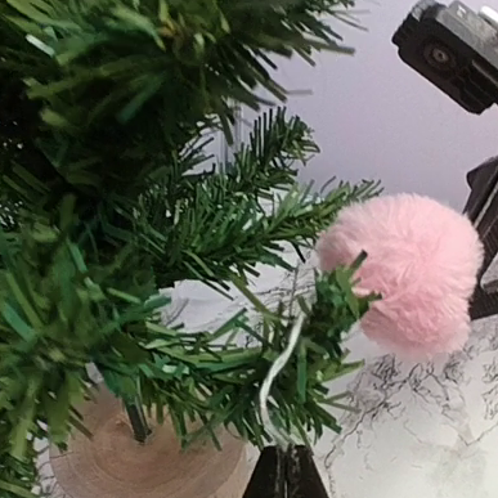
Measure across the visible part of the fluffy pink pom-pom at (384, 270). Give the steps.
Real size ≈ 5.2 cm
Opposite edges: (320, 258), (474, 287)
Size in pixels = √((474 - 320)² + (287 - 258)²) = 157 px
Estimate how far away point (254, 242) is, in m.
0.17
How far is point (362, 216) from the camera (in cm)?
13.7
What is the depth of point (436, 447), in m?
0.26
